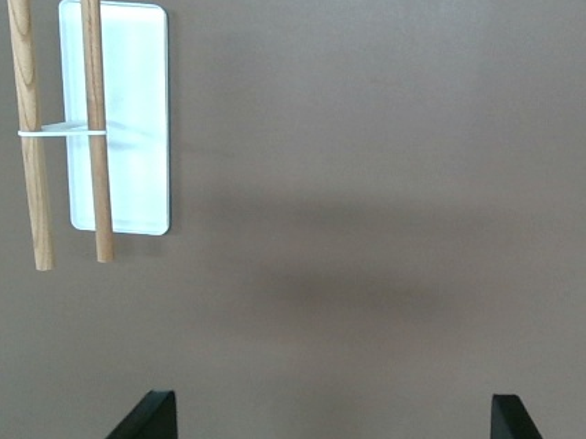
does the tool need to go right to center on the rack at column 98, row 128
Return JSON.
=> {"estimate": false}
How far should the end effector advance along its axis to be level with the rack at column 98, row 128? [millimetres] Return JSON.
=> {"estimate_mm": 309}
